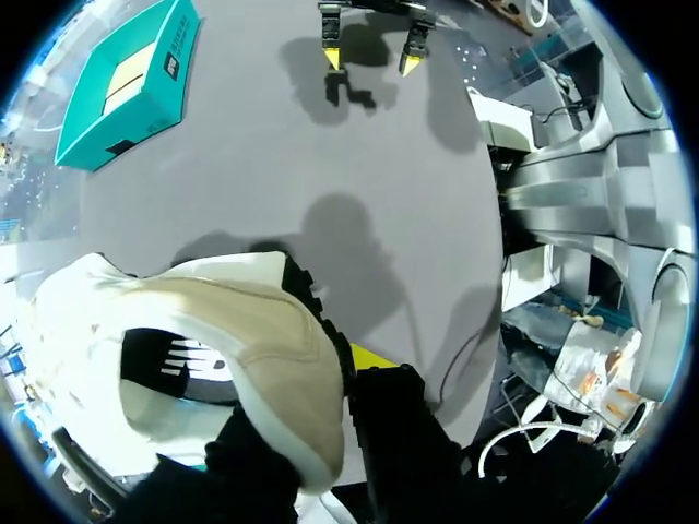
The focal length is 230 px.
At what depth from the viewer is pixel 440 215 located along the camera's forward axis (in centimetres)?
39.2

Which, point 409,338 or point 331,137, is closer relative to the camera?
point 331,137

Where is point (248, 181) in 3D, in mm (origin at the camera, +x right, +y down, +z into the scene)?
(-150, -128, 344)

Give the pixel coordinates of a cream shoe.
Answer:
(208, 318)

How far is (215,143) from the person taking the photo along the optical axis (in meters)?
0.325

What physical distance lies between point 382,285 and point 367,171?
19.5 centimetres

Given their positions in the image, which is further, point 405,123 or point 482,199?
point 482,199

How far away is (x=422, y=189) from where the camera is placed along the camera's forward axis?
0.381 m

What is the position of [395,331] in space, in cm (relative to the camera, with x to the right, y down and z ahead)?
(10.4, 13.3, 40.8)

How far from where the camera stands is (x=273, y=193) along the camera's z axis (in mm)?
352

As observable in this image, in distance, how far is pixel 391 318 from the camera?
1.324 ft

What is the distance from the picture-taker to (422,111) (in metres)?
0.362

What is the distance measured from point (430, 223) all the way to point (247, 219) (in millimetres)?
316

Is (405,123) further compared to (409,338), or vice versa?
(409,338)

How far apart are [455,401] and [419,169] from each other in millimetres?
556

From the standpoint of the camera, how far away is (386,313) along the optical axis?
1.316 ft

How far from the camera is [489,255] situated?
0.416 meters

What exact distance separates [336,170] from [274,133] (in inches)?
4.98
